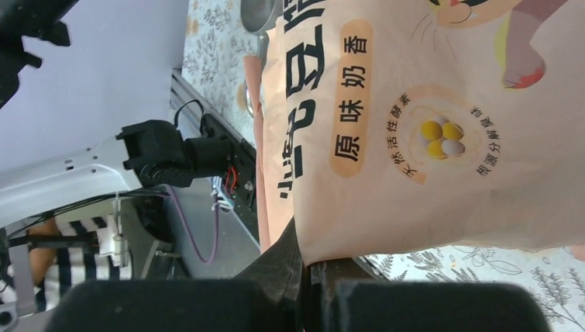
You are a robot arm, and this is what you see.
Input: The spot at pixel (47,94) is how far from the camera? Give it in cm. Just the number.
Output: 63.7
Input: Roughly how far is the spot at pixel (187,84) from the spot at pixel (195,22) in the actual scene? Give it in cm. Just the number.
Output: 11.9
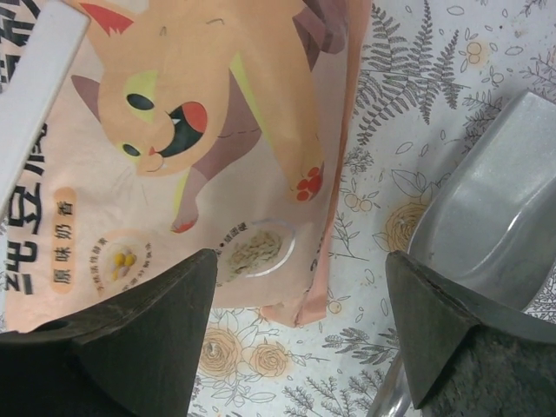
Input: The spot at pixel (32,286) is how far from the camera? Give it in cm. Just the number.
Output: 20.1
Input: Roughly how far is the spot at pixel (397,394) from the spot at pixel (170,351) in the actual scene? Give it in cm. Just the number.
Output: 16.7
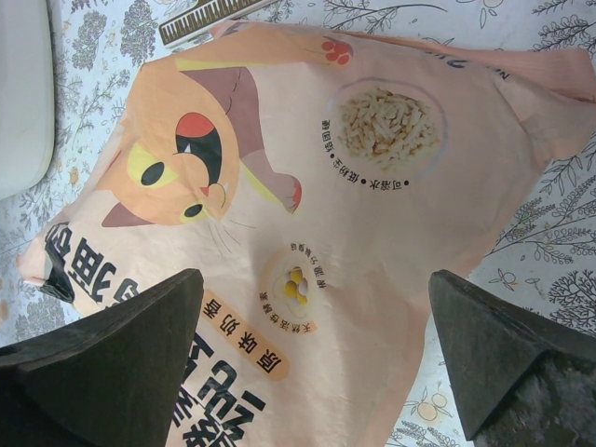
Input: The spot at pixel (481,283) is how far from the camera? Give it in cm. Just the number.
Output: 20.9
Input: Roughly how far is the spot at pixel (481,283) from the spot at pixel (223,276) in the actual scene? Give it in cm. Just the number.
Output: 13.6
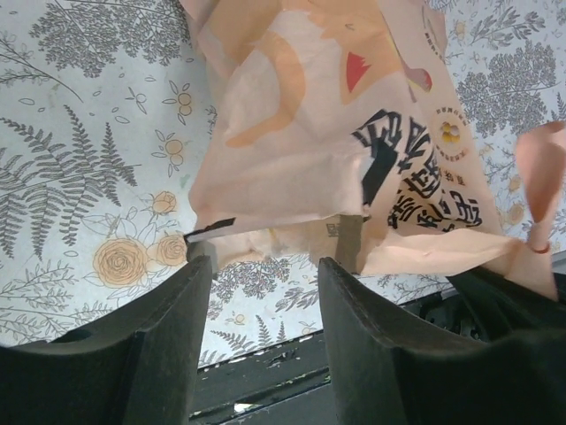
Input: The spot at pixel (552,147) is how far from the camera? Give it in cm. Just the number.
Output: 14.7
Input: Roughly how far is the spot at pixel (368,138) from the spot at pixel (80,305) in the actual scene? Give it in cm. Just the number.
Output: 25.1
